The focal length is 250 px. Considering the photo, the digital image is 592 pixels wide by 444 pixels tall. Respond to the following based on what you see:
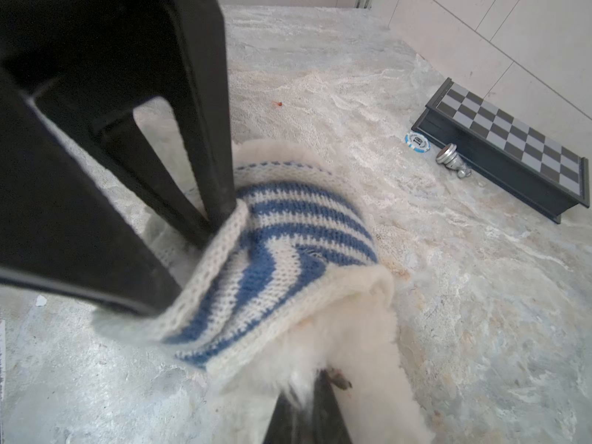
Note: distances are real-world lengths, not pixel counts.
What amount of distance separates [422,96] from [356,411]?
1.735 feet

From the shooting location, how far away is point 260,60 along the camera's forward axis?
428mm

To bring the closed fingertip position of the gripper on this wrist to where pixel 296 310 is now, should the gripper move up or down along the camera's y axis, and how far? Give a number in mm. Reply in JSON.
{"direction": "up", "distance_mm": 31}

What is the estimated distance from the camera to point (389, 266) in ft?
0.86

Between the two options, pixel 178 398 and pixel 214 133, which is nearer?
pixel 214 133

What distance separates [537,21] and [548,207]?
30.0 cm

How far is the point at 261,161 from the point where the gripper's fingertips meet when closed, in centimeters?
8.3

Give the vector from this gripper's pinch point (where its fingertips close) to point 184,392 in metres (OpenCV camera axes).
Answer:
(-0.080, 0.057, 0.083)

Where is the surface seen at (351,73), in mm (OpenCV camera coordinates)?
(100, -248, 465)

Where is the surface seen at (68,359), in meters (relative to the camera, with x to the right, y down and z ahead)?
(-0.159, 0.090, 0.172)

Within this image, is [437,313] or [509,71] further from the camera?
[509,71]

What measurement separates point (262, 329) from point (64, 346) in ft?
0.63

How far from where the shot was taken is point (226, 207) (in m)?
0.09

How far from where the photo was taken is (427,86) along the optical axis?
0.50m

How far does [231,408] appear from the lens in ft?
0.57

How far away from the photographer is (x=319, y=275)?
0.282 ft

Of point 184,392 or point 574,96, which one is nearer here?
point 184,392

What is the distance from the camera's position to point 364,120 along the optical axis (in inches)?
15.63

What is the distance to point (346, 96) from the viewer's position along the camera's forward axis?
0.42 m

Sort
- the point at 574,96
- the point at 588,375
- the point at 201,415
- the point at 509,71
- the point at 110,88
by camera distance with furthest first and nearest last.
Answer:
the point at 509,71
the point at 574,96
the point at 588,375
the point at 201,415
the point at 110,88

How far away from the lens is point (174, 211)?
0.10 meters

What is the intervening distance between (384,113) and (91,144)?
1.381ft

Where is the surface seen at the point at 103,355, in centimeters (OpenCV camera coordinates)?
(-13.9, 9.0, 17.7)

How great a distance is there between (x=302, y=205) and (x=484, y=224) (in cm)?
33.4

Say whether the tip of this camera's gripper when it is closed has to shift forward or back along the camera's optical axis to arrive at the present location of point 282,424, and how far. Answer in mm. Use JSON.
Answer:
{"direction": "back", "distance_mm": 27}

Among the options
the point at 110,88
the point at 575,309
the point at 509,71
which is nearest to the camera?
the point at 110,88
